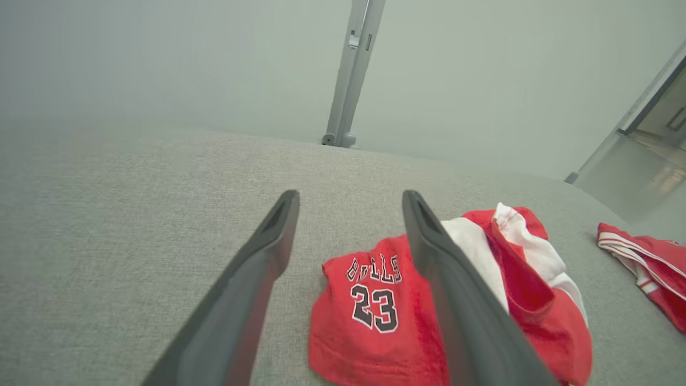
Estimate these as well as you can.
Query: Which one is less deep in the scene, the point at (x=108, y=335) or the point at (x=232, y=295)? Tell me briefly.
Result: The point at (x=232, y=295), it seems.
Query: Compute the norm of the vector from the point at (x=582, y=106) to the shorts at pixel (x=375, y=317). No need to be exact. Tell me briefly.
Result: I get 105 cm.
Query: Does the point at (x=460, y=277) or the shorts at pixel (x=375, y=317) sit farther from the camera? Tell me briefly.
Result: The shorts at pixel (x=375, y=317) is more distant.
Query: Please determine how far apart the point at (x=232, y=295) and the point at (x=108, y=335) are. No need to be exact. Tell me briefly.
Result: That's roughly 17 cm.
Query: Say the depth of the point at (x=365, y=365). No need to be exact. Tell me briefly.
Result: I'd say 15 cm.
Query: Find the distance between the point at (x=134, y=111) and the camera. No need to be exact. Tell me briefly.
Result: Estimated at 63 cm.
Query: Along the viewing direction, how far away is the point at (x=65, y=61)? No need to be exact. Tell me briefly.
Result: 54 cm or so.
